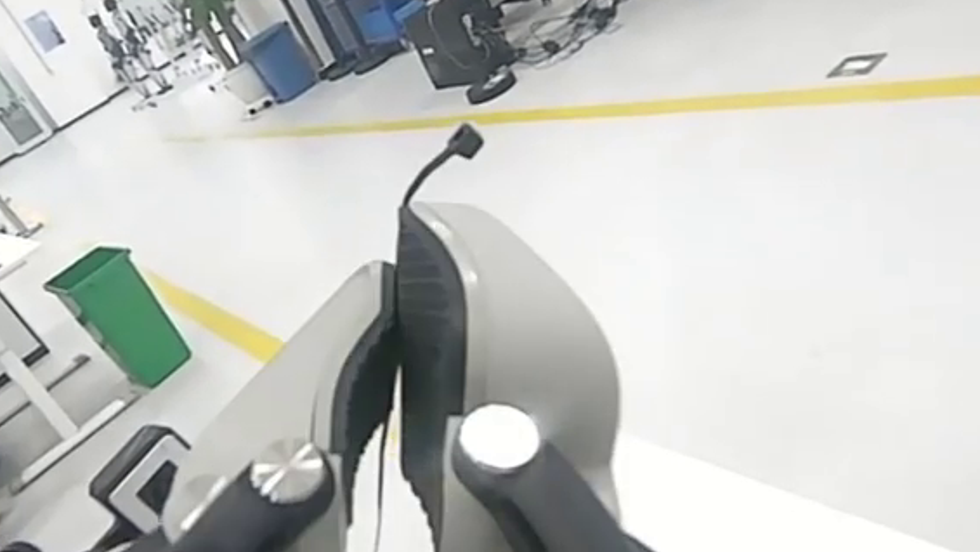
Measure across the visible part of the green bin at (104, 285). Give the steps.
Real size ≈ 49.0 cm
Opposite edges: (80, 259), (175, 371)
Apparent size = √((175 - 80)² + (371 - 259)²) = 147 px
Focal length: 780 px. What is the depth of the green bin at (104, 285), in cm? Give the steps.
Depth = focal length · real size / apparent size = 780 · 49.0 / 147 = 260.0 cm
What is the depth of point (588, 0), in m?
3.857
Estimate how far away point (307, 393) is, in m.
0.098
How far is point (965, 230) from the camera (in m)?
1.473
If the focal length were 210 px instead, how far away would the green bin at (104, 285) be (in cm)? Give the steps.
Depth = focal length · real size / apparent size = 210 · 49.0 / 147 = 70.0 cm
